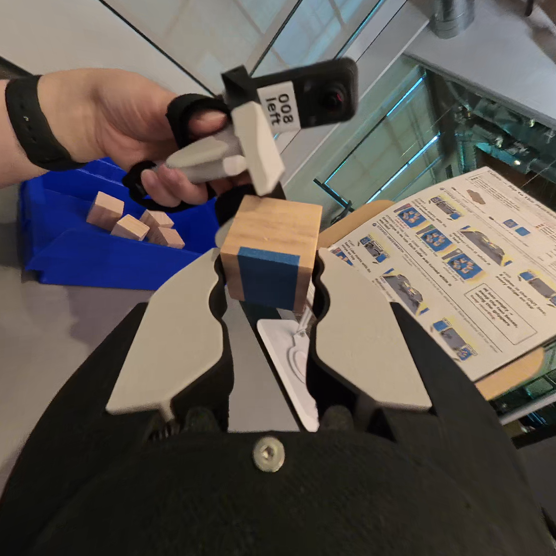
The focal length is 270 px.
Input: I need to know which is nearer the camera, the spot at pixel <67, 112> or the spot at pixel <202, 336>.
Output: spot at pixel <202, 336>
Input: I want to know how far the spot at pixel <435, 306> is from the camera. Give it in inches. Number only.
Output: 16.0
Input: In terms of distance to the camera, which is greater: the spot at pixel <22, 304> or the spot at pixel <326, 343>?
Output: spot at pixel <22, 304>
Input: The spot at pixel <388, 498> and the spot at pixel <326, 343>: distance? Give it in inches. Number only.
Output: 1.4
